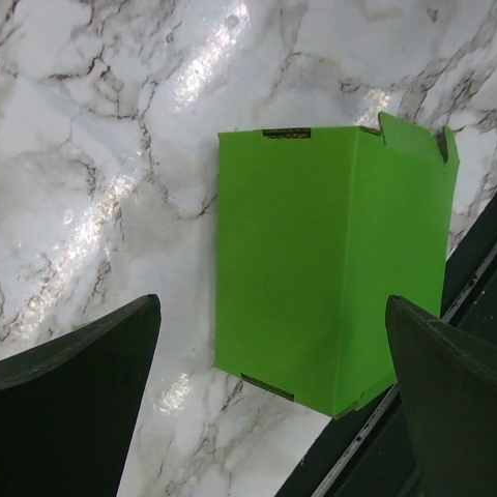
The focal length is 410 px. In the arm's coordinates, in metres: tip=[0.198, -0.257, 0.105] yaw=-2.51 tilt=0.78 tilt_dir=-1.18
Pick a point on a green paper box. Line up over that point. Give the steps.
Green paper box: pixel (334, 214)
Spot straight below the gripper: (251, 280)
Error right in the image ≈ 0.030 m
Error up in the image ≈ 0.033 m
Image right, in the arm's axes = (cos(yaw), sin(yaw)) = (cos(-2.51), sin(-2.51)) = (-0.807, -0.590)
Image up, in the arm's axes = (-sin(yaw), cos(yaw)) = (0.590, -0.807)
Move = error right · image right + error up · image up = 0.030 · (-0.807, -0.590) + 0.033 · (0.590, -0.807) = (-0.005, -0.044) m
Target = tip + move = (0.198, -0.257) + (-0.005, -0.044) = (0.193, -0.301) m
Distance to move = √((-0.005)² + (-0.044)²) = 0.044 m
Already lined up (within 0.02 m)? 0.044 ≥ 0.02, so no
